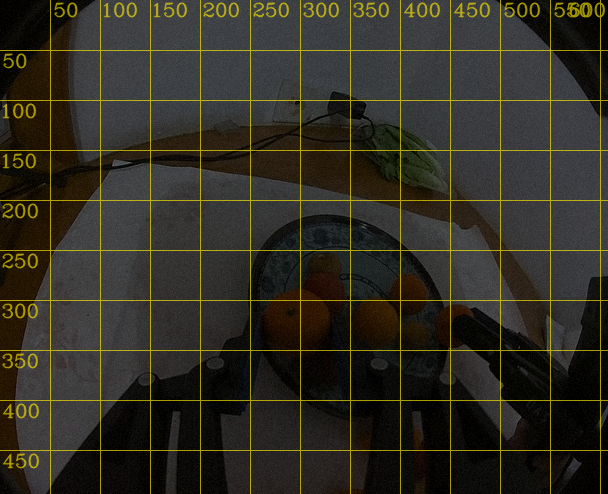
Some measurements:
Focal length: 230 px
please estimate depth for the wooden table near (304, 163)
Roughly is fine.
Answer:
Around 313 mm.
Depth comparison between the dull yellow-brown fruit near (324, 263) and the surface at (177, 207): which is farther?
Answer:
The surface at (177, 207).
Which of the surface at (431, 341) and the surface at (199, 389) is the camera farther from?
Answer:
The surface at (431, 341).
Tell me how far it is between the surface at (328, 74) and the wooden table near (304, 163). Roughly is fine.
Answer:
Around 232 mm.
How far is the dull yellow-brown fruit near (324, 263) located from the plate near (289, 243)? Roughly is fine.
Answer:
Around 36 mm.
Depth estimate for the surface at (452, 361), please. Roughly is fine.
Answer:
Around 174 mm.
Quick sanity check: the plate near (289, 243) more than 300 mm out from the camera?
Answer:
No.
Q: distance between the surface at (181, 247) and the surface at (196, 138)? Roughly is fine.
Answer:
Around 215 mm.
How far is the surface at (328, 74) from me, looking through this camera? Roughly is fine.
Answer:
Around 345 mm.
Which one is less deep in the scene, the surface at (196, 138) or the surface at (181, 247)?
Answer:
The surface at (181, 247).
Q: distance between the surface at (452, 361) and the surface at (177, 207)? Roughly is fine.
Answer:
Around 302 mm.
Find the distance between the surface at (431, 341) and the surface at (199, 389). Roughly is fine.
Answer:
Around 185 mm.
